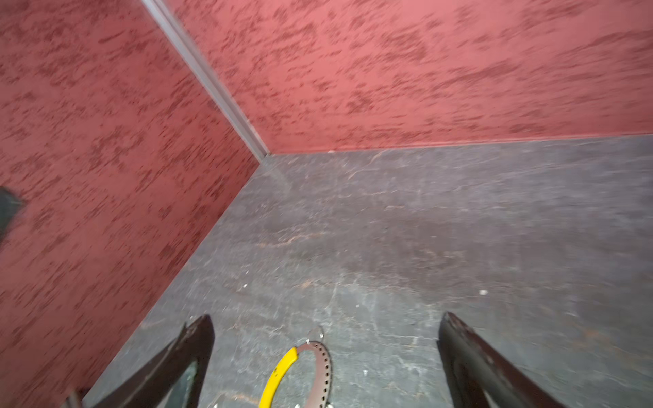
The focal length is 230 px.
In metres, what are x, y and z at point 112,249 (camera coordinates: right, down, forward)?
(-0.495, 0.113, 0.539)

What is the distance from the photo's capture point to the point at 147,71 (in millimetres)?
571

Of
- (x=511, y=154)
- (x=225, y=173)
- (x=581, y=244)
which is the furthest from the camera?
(x=225, y=173)

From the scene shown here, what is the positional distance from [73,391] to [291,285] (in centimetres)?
54.4

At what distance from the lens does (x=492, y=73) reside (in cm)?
37.7

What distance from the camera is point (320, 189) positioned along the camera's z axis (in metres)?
0.57

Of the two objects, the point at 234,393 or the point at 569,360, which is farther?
the point at 234,393

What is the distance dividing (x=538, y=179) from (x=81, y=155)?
86.6 cm

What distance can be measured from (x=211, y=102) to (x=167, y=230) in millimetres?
375

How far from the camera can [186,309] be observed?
0.51 meters

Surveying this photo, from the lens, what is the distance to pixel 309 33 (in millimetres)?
460

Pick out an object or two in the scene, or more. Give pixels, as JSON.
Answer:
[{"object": "keyring", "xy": [319, 367]}]

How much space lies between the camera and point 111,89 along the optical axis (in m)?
0.52

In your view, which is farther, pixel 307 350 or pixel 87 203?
pixel 87 203

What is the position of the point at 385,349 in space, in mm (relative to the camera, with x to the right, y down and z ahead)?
(84, 189, 306)

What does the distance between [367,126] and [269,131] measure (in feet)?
1.16

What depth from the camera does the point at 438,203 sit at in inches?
16.07

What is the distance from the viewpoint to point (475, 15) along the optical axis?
33.4 centimetres
